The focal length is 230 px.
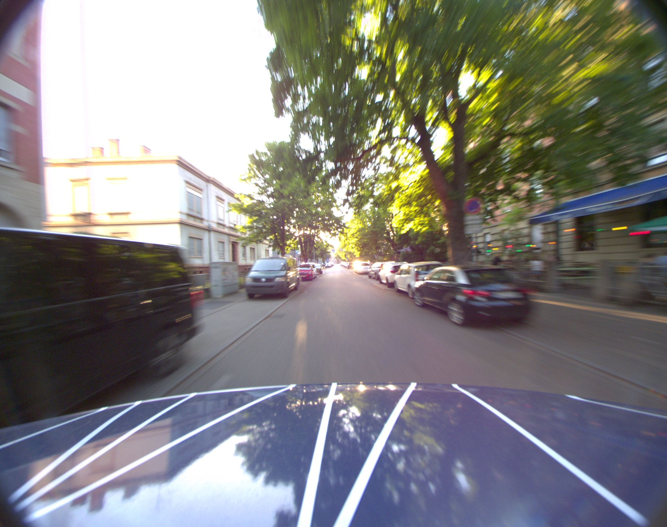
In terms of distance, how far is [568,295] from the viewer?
8.62m

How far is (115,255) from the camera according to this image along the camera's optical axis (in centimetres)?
283

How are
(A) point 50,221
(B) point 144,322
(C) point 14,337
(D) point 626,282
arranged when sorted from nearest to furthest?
1. (C) point 14,337
2. (B) point 144,322
3. (D) point 626,282
4. (A) point 50,221

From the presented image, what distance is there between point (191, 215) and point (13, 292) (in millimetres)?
18490

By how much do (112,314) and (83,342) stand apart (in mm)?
375

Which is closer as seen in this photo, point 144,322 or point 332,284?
point 144,322

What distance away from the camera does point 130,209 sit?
17852mm

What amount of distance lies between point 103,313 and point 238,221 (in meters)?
27.8

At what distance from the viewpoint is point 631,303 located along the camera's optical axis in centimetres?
596

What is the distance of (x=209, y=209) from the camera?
869 inches

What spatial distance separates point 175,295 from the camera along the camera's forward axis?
3.65 meters

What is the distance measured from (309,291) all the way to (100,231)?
683 inches

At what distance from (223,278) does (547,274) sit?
536 inches

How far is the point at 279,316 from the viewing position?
25.5ft

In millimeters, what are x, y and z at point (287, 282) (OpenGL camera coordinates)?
(-2222, -785, -11009)

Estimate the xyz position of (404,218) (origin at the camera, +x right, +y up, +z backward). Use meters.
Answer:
(4.16, 2.87, -13.99)

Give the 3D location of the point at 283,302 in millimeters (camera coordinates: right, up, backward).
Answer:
(-2290, -1619, -10395)

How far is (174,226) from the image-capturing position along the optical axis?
17843mm

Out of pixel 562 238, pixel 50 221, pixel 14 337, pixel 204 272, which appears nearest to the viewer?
pixel 14 337

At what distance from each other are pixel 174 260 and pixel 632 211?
19.3 metres

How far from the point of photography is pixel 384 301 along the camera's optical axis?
32.2 ft

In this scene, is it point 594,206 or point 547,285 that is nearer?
point 547,285
